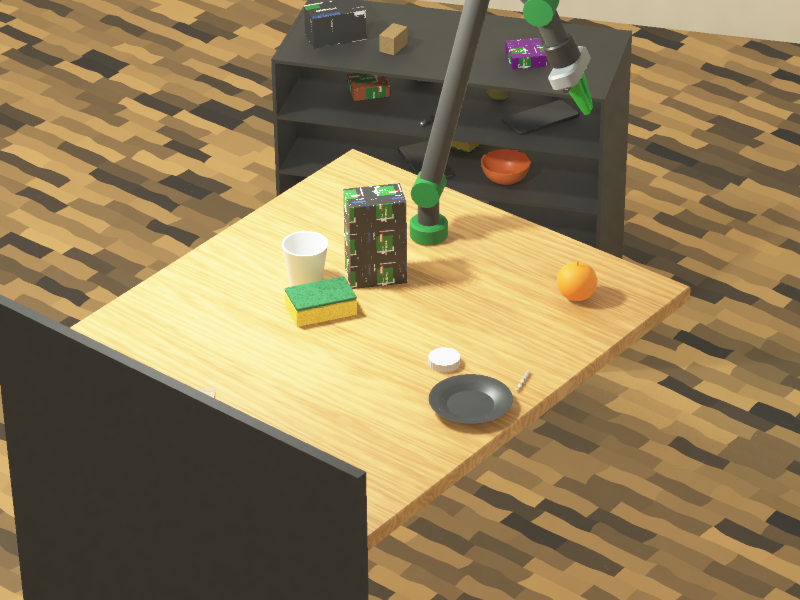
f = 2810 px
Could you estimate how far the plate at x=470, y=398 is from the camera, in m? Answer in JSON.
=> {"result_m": 4.68}
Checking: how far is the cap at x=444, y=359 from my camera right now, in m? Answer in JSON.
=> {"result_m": 4.75}
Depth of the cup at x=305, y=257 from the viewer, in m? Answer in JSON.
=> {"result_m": 4.90}
